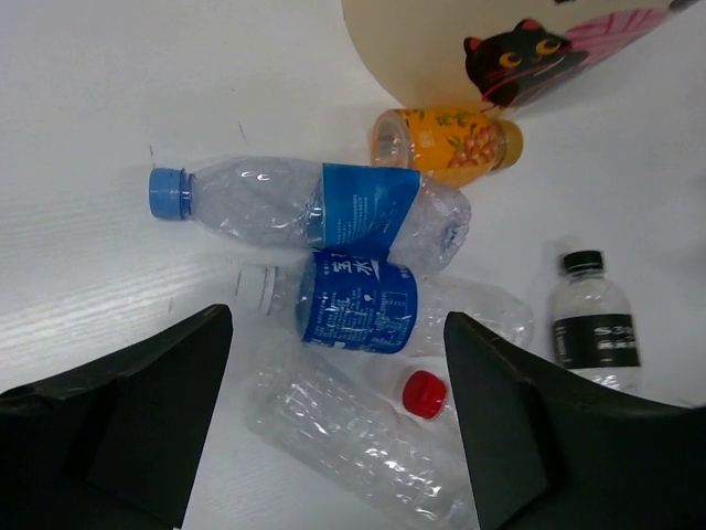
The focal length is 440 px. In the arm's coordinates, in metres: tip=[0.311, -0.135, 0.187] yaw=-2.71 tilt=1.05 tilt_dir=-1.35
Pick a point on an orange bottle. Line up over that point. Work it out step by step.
Orange bottle: pixel (455, 146)
Going straight down, the gripper lands at: (262, 321)
Offset right in the picture ~ 0.122 m
Offset up in the picture ~ 0.124 m
Picture right, in the arm's axes = (cos(yaw), sin(yaw)) = (cos(-2.71), sin(-2.71)) = (-0.908, -0.418)
Picture up, in the arm's axes = (-sin(yaw), cos(yaw)) = (0.418, -0.908)
Move = offset right * picture right + offset up * picture up = 0.122 * (-0.908, -0.418) + 0.124 * (0.418, -0.908) = (-0.059, -0.164) m
New position = tip + move = (0.311, -0.135) + (-0.059, -0.164) = (0.252, -0.299) m
Distance to move = sqrt((-0.059)**2 + (-0.164)**2) = 0.174 m
Already lined up (within 0.02 m)? 0.174 >= 0.02, so no
